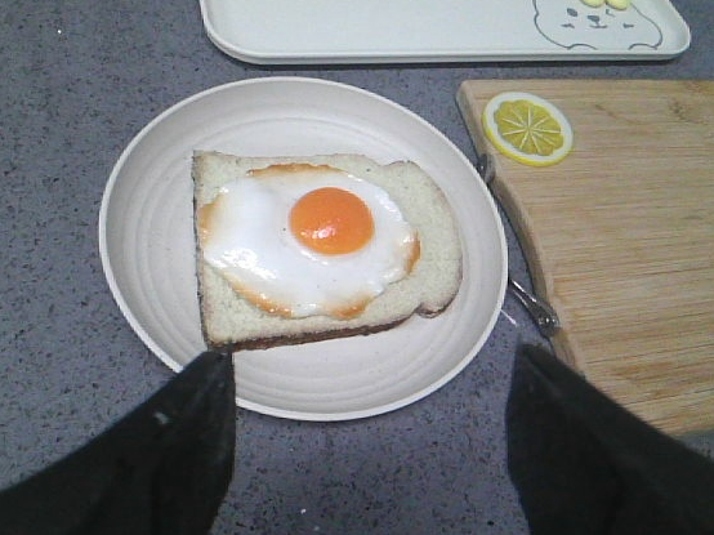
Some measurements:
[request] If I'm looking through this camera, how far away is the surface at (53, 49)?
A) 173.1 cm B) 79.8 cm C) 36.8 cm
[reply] C) 36.8 cm
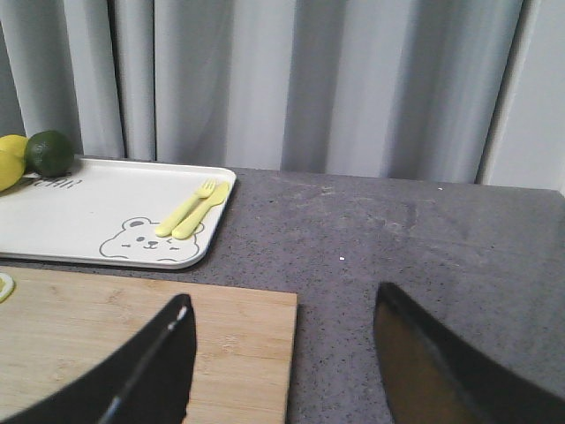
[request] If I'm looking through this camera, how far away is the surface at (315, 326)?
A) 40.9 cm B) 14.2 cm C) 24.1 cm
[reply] A) 40.9 cm
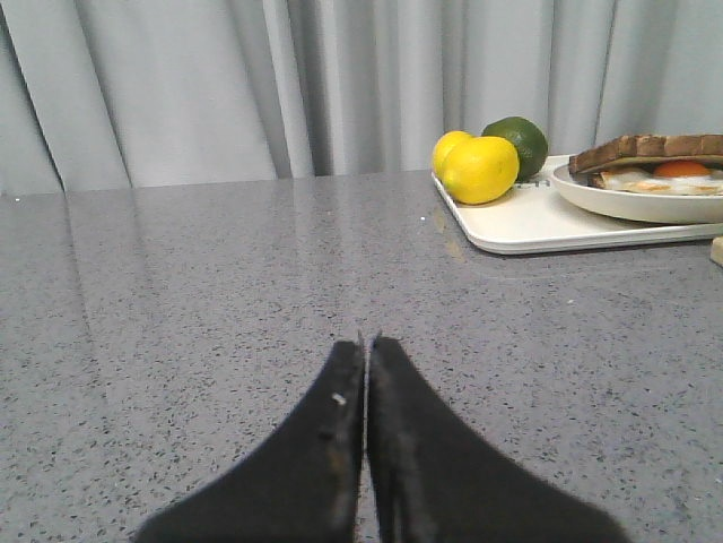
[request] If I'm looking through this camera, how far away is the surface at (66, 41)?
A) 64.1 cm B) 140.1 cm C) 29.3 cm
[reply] A) 64.1 cm
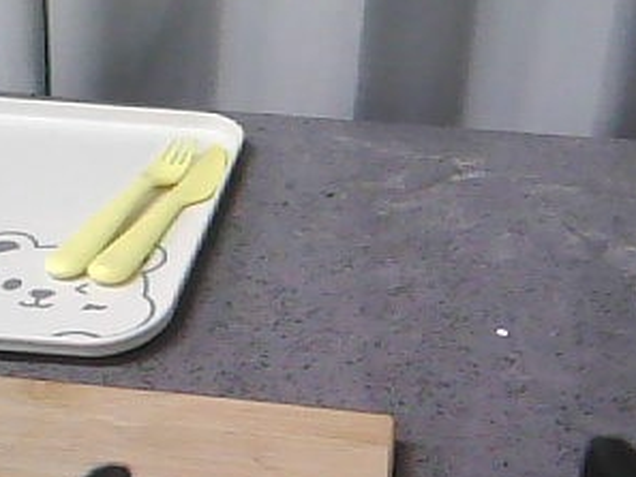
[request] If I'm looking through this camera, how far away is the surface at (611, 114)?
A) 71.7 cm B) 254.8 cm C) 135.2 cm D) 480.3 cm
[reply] A) 71.7 cm
